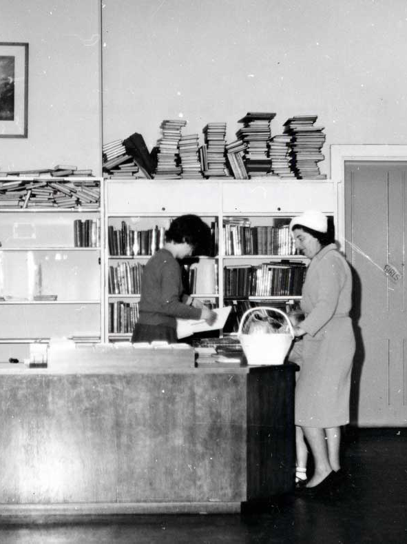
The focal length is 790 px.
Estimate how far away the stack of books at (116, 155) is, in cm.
641.8
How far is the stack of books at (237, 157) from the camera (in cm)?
645.3
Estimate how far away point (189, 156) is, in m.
6.406
